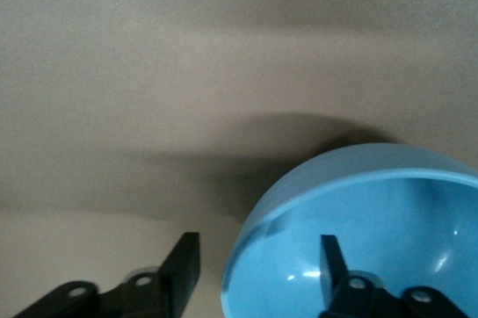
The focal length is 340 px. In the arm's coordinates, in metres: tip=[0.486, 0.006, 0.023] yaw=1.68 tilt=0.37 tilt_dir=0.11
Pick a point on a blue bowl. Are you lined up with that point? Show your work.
Blue bowl: at (415, 218)
Spot straight below the gripper: (261, 230)
Error right in the image ≈ 0.086 m
Error up in the image ≈ 0.000 m
Image right, in the arm's axes = (cos(yaw), sin(yaw)) = (cos(1.68), sin(1.68)) = (-0.109, 0.994)
Image up, in the arm's axes = (-sin(yaw), cos(yaw)) = (-0.994, -0.109)
Move = error right × image right + error up × image up = 0.086 × (-0.109, 0.994) + 0.000 × (-0.994, -0.109) = (-0.009, 0.085) m
Goal = tip + move = (0.486, 0.006) + (-0.009, 0.085) = (0.477, 0.091) m
Distance to move = √((-0.009)² + 0.085²) = 0.085 m
Lined up (within 0.02 m)? 0.085 ≥ 0.02, so no
